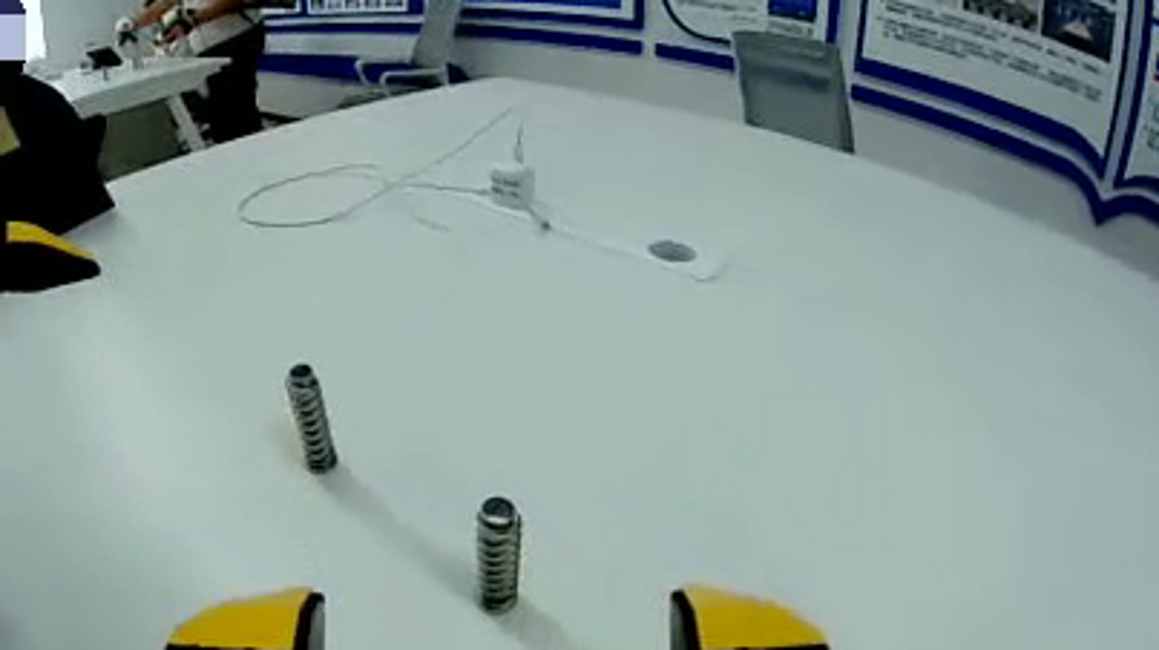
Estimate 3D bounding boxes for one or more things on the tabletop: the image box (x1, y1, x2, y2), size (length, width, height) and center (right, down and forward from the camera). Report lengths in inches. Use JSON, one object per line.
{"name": "metal spring", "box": [477, 498, 521, 613], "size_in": [0.5, 0.4, 2.2], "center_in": [-1.1, 3.5, 8.2]}

